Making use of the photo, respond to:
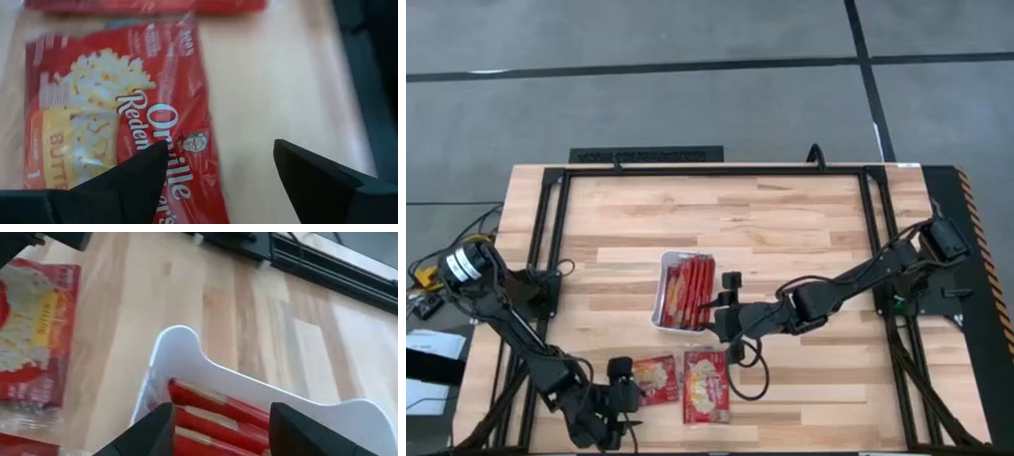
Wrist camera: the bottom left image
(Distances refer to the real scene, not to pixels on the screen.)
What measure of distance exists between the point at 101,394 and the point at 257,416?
0.147 m

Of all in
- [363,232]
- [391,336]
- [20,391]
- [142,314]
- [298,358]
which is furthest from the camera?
[363,232]

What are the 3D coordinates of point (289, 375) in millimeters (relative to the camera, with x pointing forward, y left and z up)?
(373, -101, -35)

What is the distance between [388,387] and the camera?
43.2cm

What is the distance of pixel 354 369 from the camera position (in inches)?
16.80

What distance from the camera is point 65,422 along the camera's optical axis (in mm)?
241

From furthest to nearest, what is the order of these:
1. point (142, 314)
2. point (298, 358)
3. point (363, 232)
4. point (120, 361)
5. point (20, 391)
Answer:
point (363, 232) > point (298, 358) > point (142, 314) > point (120, 361) > point (20, 391)

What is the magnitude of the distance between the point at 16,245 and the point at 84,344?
0.306 feet

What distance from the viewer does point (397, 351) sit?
50.0 cm

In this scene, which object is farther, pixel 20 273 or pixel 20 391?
pixel 20 273

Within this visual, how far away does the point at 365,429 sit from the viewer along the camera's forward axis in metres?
0.265

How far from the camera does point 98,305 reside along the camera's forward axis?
1.077ft

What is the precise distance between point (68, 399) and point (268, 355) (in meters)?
0.221

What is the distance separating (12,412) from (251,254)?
1.216 ft

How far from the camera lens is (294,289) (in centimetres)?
49.5

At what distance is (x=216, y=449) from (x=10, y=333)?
0.701 ft

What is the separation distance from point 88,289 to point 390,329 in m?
0.465

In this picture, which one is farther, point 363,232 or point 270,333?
point 363,232

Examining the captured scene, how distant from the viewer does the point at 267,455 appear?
15.7 cm

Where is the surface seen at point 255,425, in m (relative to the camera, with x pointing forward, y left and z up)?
(0.166, -0.029, -0.042)

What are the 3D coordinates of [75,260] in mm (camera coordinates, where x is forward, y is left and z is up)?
(357, 132, 90)

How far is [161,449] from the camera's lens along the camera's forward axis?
0.077 meters

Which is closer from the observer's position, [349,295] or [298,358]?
[298,358]
